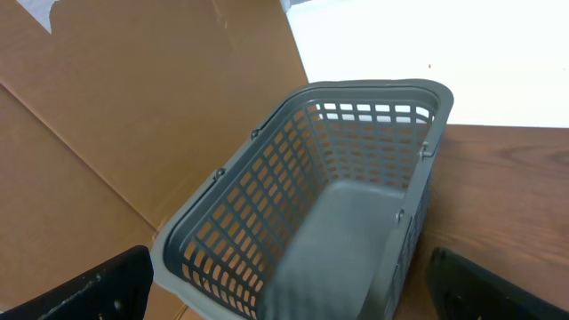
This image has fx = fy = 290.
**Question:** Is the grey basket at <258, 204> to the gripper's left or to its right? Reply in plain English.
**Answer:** To center on the grey basket at <258, 204>, the arm must translate left.

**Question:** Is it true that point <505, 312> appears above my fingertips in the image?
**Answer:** No.

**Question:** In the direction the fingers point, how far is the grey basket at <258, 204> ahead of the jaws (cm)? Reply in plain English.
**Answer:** Depth-wise, along the approach, the grey basket at <258, 204> lies in front of the fingers by 35.4 cm.

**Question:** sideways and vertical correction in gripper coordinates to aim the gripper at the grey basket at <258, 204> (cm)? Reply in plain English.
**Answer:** The in-plane displacement from the gripper axis to the grey basket at <258, 204> amounts to 4.9 cm left and 22.4 cm down.

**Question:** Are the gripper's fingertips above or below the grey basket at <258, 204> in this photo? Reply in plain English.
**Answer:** The gripper's fingertips appear below the grey basket at <258, 204> in the photo.

